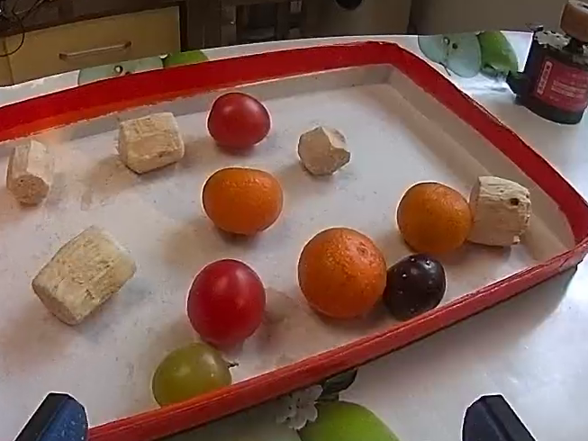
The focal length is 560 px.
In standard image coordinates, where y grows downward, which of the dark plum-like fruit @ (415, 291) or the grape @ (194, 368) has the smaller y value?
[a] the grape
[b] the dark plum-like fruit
b

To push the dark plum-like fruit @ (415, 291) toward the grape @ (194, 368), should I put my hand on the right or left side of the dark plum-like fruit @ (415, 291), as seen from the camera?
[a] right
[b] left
a

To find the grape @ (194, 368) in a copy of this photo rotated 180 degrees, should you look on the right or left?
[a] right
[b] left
a

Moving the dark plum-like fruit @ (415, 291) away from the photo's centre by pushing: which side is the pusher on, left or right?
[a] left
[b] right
a

